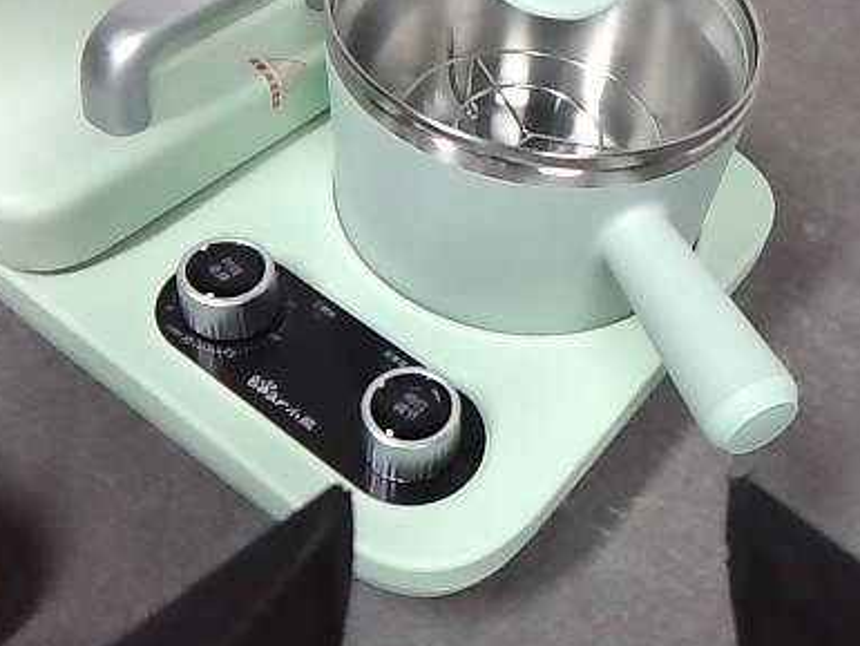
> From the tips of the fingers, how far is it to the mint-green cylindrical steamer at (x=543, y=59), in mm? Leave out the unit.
256
